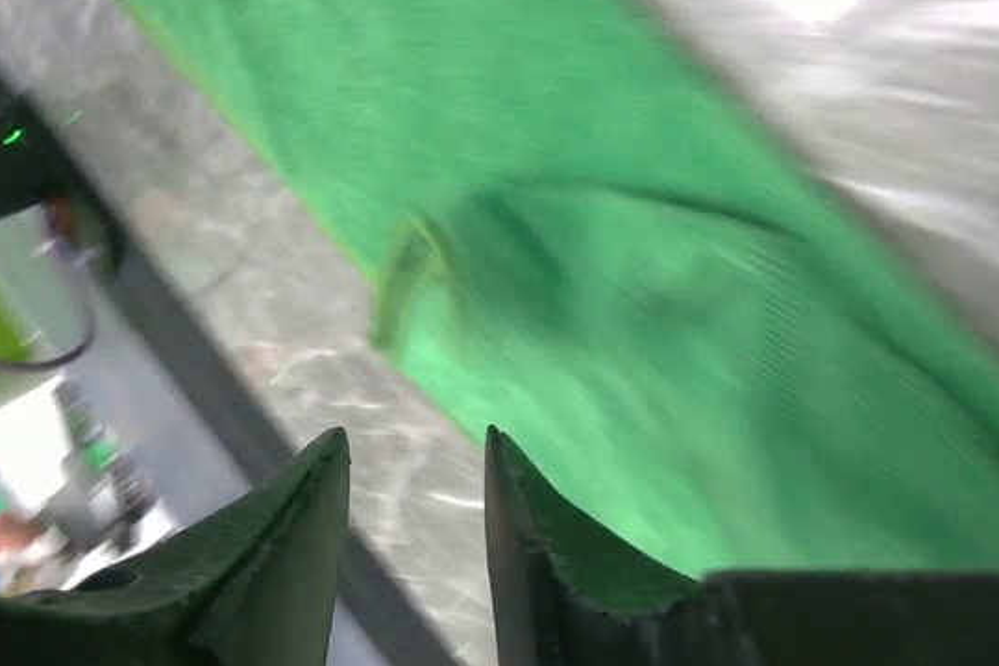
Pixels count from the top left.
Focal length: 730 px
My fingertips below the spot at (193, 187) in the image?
Yes.
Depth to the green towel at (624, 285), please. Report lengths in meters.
Approximately 0.193 m.
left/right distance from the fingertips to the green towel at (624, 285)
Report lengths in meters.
Estimate: 0.054 m right.
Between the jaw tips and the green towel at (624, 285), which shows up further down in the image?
The jaw tips are further down in the image.
